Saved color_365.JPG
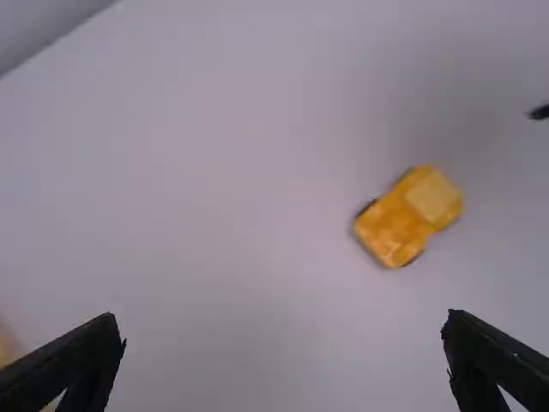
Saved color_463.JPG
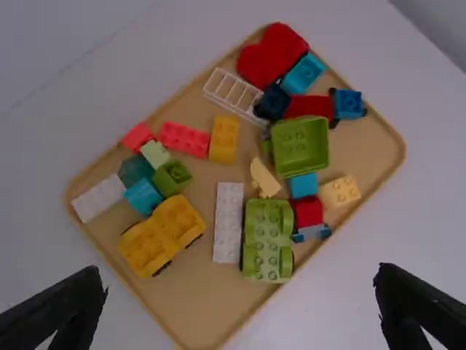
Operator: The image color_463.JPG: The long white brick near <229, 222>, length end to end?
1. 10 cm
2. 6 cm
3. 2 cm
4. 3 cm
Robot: 1
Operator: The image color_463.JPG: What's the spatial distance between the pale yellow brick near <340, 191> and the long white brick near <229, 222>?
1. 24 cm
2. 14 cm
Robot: 2
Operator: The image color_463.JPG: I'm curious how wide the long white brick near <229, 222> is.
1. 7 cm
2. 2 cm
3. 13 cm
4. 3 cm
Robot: 4
